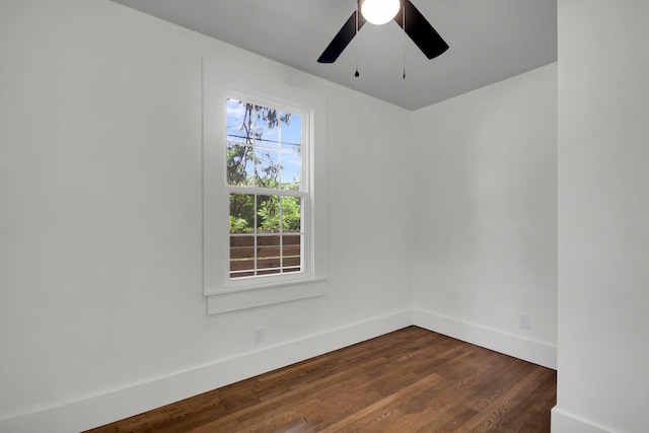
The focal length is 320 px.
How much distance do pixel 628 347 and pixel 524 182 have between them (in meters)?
1.66

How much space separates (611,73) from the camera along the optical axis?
1632mm

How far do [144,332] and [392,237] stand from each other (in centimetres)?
254

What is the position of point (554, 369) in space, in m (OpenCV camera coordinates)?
(1.89, 1.26, 2.64)

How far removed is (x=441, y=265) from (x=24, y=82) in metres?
3.68

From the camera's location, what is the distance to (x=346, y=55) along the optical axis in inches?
103

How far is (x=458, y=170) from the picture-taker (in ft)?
11.2

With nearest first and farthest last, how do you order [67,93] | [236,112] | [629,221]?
[629,221] < [67,93] < [236,112]

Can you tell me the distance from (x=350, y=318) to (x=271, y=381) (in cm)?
105

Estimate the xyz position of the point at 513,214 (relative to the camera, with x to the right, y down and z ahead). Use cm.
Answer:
(175, -2, 297)

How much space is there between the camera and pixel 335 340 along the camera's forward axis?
3.07 metres

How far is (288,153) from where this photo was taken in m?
2.92

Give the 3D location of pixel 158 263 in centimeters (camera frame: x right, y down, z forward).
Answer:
(-112, 31, 216)

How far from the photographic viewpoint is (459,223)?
3.40 metres

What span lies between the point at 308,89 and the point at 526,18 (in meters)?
1.69

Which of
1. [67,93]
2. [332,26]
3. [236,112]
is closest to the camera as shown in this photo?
[67,93]

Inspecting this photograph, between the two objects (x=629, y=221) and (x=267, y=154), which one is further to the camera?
(x=267, y=154)

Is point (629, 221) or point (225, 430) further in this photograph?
point (225, 430)

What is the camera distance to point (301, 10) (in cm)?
207

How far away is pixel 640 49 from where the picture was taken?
61.2 inches

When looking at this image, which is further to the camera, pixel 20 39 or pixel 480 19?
pixel 480 19

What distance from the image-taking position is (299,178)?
2.97m

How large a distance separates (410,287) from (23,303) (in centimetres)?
340
